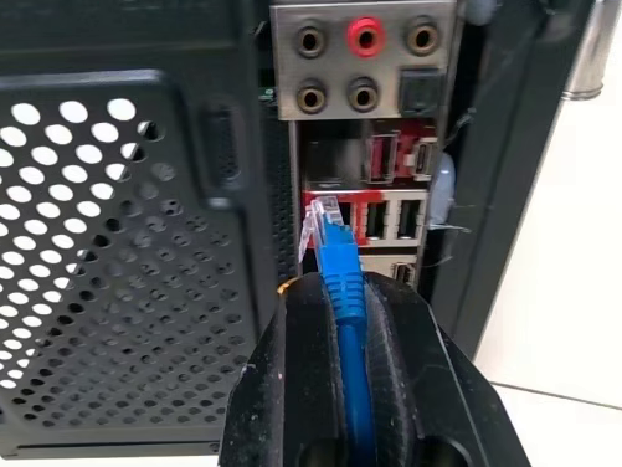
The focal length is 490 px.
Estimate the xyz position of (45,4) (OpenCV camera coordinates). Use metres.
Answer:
(-0.050, -0.043, 0.091)

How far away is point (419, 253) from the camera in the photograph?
0.474 ft

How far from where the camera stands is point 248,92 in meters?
0.11

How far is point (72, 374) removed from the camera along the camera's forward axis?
16.4cm

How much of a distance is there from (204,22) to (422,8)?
0.148 ft

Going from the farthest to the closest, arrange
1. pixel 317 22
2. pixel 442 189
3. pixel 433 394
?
pixel 442 189 > pixel 317 22 > pixel 433 394

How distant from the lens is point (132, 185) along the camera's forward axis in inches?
4.68

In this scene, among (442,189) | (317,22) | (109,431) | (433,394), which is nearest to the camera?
(433,394)

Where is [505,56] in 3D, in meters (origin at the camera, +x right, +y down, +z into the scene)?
(0.042, -0.038, 0.108)

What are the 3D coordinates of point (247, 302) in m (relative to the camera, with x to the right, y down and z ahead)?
(-0.020, 0.022, 0.151)

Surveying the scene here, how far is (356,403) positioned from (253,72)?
73 millimetres

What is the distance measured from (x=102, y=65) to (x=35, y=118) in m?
0.02

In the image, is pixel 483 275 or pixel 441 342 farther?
pixel 483 275

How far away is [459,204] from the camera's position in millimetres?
133

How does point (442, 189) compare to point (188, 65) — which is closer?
point (188, 65)

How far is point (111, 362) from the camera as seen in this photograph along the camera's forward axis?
16.3 cm

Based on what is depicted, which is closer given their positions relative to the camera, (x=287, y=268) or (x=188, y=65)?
(x=188, y=65)

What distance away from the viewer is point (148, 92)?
10.4cm

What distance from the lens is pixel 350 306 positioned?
3.33 inches

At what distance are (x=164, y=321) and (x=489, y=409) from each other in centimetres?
11.6

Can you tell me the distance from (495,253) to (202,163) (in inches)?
3.48

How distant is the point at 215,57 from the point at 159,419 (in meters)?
0.14

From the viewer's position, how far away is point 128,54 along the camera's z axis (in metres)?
0.10
